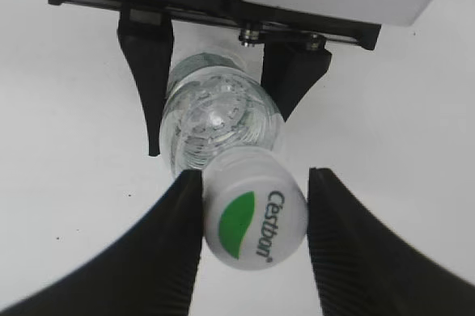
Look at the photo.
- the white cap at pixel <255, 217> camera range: 11.1 cm
